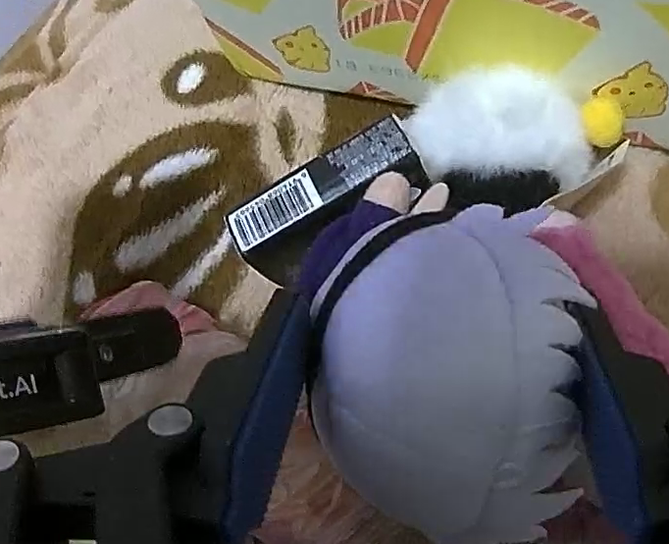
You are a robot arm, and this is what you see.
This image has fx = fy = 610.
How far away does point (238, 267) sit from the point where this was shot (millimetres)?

around 244 mm

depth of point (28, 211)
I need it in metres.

around 0.31 m

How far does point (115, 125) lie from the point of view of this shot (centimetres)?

around 31 cm

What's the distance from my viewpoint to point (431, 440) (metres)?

around 0.10 m

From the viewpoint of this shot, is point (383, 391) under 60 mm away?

nope

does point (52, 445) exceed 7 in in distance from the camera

yep

